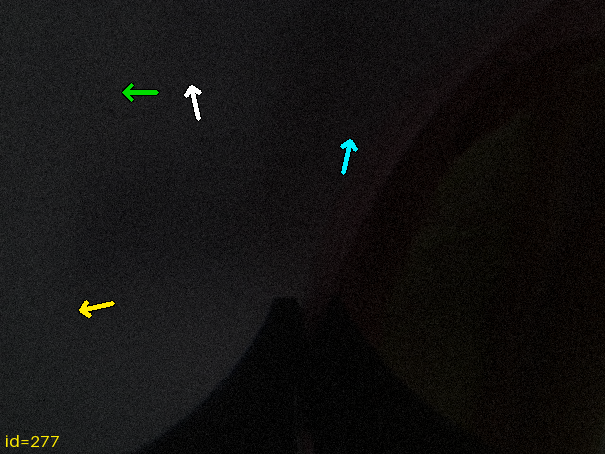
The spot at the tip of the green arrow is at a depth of 0.136 metres.
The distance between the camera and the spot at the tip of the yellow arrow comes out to 0.156 metres.
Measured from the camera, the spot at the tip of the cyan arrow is 0.161 metres away.
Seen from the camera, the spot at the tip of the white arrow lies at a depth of 0.141 metres.
